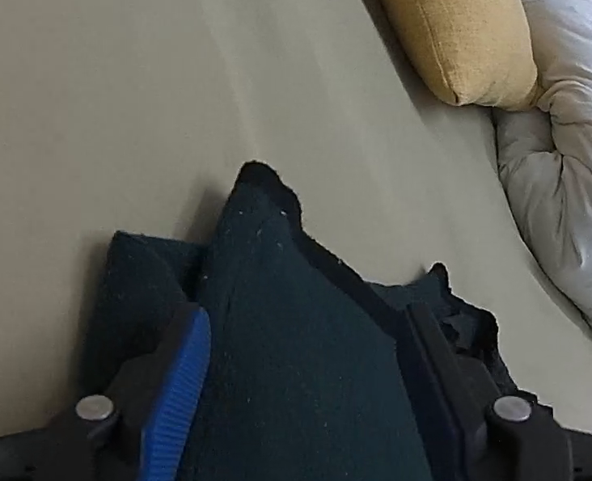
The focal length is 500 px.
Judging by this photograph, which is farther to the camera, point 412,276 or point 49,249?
point 412,276

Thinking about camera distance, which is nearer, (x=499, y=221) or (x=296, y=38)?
(x=296, y=38)

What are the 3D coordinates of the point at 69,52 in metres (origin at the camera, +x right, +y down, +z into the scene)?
(-0.082, -0.065, 0.155)

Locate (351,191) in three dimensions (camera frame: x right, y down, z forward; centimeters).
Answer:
(3.2, -2.8, 28.2)

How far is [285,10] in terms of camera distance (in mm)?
285

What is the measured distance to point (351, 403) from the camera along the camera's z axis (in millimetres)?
203

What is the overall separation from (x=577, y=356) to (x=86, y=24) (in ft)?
2.464

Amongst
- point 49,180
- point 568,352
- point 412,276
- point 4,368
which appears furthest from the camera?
point 568,352

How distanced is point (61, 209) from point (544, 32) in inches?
28.57

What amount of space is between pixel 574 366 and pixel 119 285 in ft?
2.264

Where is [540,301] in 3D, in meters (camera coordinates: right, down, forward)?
(0.301, 0.083, 0.560)

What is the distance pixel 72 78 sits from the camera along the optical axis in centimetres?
15.4

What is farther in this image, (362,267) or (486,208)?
(486,208)

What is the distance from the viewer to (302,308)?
19.9cm

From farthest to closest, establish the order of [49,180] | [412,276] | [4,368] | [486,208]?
[486,208] > [412,276] > [49,180] > [4,368]

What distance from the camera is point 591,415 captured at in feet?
2.204

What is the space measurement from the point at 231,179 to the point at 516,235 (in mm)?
468

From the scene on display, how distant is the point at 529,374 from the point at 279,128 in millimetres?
377

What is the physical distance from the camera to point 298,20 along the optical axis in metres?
0.293

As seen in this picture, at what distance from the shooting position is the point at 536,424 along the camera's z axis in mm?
74

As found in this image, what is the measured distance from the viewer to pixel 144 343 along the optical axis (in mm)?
131

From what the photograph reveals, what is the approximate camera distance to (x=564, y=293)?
2.121 feet

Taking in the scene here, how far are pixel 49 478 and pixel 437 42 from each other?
16.24 inches
